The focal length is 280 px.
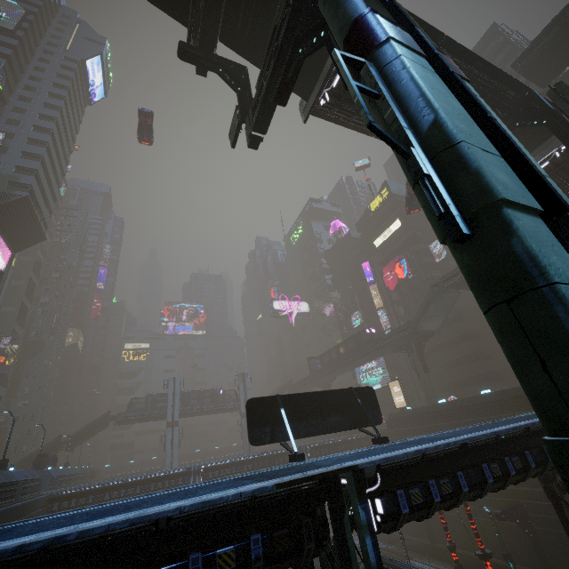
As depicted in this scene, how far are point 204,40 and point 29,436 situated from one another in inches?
3207

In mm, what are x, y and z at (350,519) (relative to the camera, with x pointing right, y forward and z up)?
(1957, 8406, -6948)

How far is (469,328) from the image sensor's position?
4300cm

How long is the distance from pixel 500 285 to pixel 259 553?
7561mm

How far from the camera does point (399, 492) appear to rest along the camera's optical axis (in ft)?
27.4

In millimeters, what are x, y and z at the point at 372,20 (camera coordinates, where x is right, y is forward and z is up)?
(1472, 4734, 4401)

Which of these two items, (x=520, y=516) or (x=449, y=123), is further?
(x=520, y=516)

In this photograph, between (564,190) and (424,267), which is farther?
(424,267)

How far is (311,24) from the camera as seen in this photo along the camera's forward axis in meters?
8.12

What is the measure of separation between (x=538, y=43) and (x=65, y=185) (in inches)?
3915

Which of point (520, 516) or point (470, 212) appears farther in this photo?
point (520, 516)

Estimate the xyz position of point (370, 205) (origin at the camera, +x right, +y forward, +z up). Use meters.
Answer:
(19.13, 63.44, 17.54)

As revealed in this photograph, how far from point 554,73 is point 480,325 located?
3210 centimetres

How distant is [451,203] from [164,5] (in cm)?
1937

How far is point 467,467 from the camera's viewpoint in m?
10.4

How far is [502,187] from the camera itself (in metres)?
2.95

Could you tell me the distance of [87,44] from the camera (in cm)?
5650

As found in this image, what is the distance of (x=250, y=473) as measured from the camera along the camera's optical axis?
1063 cm

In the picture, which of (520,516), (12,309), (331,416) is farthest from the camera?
(12,309)

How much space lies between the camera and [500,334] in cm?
270

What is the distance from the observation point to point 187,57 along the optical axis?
14.5 metres

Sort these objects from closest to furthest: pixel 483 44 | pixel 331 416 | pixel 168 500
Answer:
pixel 168 500 < pixel 331 416 < pixel 483 44

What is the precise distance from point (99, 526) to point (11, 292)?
241ft
